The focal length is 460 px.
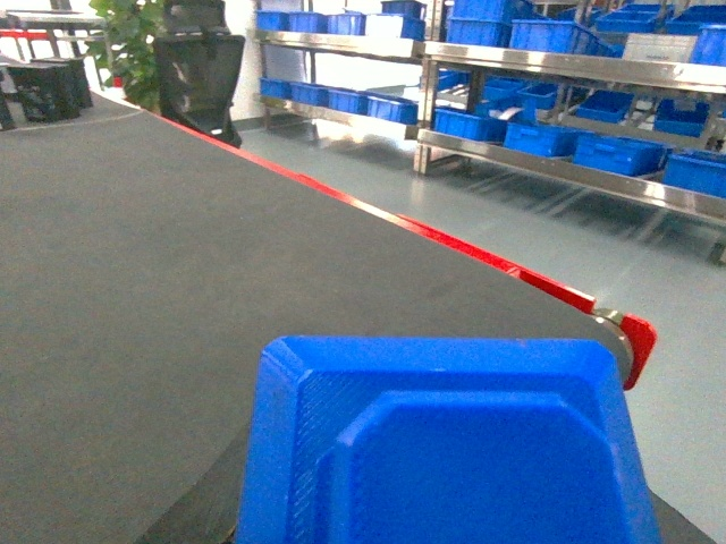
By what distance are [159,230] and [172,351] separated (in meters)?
0.30

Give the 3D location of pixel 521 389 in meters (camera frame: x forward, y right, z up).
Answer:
(0.068, 0.022, -0.016)

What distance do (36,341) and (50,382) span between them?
0.07 meters

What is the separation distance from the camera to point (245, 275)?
1.811 feet

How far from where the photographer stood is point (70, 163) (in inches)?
35.66

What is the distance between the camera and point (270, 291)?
52.2 cm

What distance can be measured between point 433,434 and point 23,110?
5.011 ft

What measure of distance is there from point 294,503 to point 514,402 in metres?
0.03

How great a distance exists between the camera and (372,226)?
2.288 ft

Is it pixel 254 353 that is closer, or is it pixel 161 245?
pixel 254 353

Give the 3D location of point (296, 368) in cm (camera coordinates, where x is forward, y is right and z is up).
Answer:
(7.1, -1.2, -1.3)

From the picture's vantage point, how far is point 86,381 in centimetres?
38.4

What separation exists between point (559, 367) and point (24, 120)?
150.6 cm

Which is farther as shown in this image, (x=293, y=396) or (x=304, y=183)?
(x=304, y=183)

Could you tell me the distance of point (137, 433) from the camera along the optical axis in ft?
1.12

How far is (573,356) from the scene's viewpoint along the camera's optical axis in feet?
0.24

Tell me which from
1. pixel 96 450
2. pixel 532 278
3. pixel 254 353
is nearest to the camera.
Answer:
pixel 96 450

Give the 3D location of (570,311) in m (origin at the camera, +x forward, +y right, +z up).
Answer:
(0.515, 0.222, -0.031)

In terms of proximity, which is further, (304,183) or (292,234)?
(304,183)

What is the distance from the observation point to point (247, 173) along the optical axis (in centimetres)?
88.9

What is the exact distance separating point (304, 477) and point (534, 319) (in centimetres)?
47.4

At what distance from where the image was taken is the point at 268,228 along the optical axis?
2.222 ft

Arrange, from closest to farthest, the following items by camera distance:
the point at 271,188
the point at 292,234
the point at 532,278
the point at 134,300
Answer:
the point at 134,300
the point at 532,278
the point at 292,234
the point at 271,188
